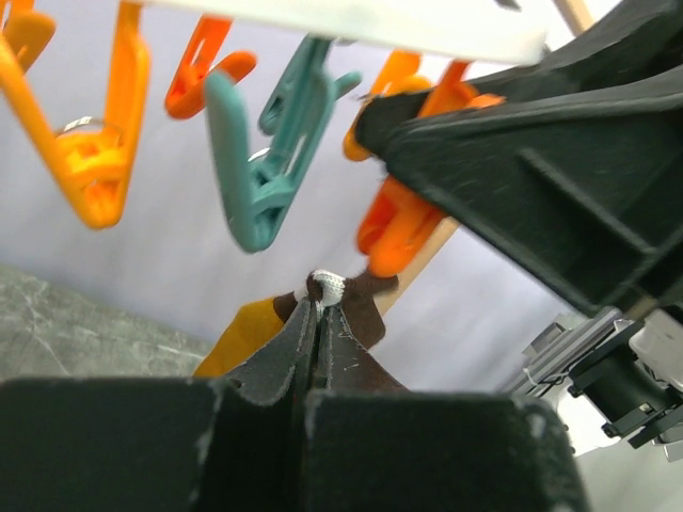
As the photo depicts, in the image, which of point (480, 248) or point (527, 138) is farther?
point (480, 248)

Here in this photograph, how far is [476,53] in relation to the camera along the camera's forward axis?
0.101 m

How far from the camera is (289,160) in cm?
11.0

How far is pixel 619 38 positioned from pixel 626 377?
402 mm

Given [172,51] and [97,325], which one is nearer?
[172,51]

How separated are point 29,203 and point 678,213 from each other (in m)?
0.681

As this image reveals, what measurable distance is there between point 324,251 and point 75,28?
15.59 inches

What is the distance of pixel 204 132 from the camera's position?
0.517 meters

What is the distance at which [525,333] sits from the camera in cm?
76.7

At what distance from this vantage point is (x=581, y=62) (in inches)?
4.91

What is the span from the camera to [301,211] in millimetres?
582

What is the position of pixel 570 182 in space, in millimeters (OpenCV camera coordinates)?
(60, -20, 108)

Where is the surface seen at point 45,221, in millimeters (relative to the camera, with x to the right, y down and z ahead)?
(-408, -52, 572)

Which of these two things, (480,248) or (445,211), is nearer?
(445,211)

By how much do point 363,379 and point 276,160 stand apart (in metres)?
0.061

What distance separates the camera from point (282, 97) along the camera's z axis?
10.9 cm

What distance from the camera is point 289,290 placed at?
2.124 feet
